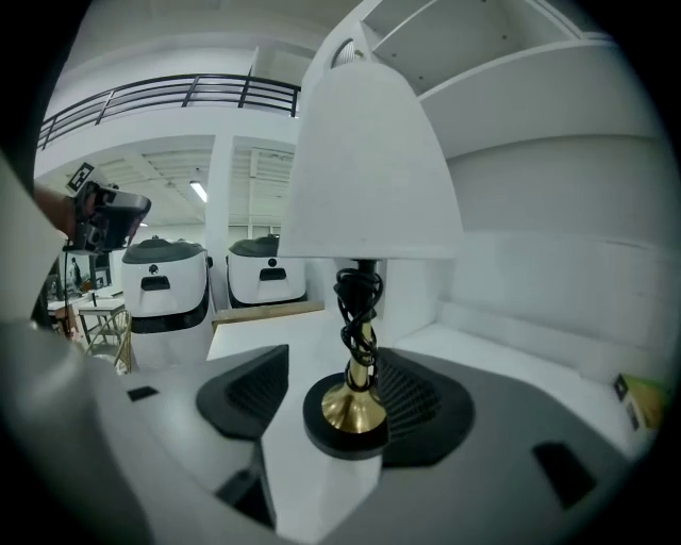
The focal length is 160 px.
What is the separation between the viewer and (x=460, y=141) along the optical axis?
0.279m

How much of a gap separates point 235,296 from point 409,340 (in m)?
0.961

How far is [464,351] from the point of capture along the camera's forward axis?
27.4cm

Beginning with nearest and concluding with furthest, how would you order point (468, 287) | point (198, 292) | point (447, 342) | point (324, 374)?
point (324, 374) → point (447, 342) → point (468, 287) → point (198, 292)

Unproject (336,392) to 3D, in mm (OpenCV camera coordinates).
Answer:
(-4, 152, 174)

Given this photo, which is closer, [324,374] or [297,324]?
[324,374]

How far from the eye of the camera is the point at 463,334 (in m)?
0.341

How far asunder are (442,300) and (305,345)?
39.3cm

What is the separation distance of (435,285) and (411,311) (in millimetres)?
120

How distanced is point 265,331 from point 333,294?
10.17 inches

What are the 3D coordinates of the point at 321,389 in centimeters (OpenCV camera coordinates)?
(-2.5, 16.7, 19.6)

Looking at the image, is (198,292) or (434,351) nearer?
(434,351)

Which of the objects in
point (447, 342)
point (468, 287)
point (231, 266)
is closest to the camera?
point (447, 342)

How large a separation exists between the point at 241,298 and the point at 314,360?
2.605 feet

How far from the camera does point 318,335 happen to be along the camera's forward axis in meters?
0.392

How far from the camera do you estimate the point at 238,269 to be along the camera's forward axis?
87.8cm

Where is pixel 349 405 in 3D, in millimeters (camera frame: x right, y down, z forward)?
(11, 150, 149)

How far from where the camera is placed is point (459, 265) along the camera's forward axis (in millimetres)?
397

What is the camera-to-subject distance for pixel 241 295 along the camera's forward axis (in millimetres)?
874

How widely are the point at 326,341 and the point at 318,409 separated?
20.6 centimetres

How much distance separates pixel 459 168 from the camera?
0.356 m

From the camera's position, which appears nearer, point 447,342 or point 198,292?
point 447,342

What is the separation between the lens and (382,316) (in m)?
0.324
